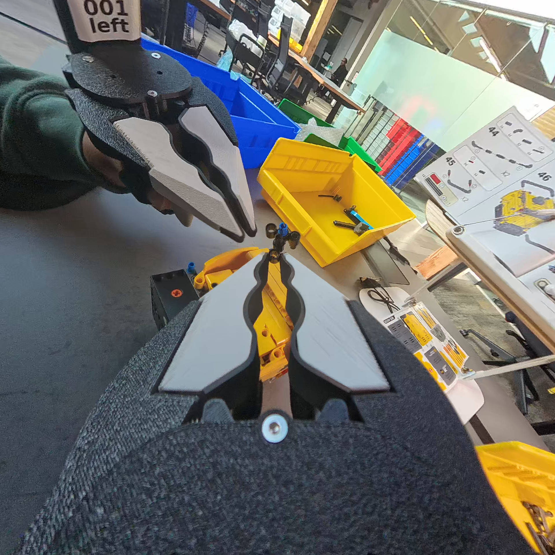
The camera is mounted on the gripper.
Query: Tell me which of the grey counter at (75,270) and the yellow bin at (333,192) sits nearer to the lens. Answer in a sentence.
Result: Between the grey counter at (75,270) and the yellow bin at (333,192), the one more in the foreground is the grey counter.
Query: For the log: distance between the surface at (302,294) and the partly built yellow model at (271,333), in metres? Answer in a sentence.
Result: Measured point to point, the surface at (302,294) and the partly built yellow model at (271,333) are 0.074 m apart.
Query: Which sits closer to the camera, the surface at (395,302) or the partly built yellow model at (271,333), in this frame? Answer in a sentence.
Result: Between the surface at (395,302) and the partly built yellow model at (271,333), the one closer to the camera is the partly built yellow model at (271,333).
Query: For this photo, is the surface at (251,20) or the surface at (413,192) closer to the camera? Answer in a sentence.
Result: Comparing the surface at (251,20) and the surface at (413,192), the smaller distance from the camera belongs to the surface at (251,20).
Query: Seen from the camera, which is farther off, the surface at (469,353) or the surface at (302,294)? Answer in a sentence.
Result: Seen from the camera, of the surface at (469,353) and the surface at (302,294) the further one is the surface at (469,353).
